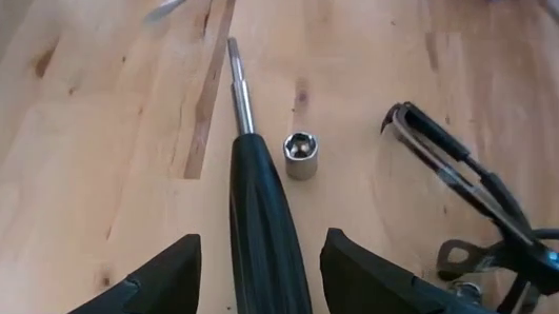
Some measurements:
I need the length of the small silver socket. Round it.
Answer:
2 centimeters
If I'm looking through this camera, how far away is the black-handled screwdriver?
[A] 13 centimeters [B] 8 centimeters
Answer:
[A]
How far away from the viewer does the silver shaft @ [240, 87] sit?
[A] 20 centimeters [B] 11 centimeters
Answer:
[A]
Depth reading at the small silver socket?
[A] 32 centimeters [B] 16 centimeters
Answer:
[B]
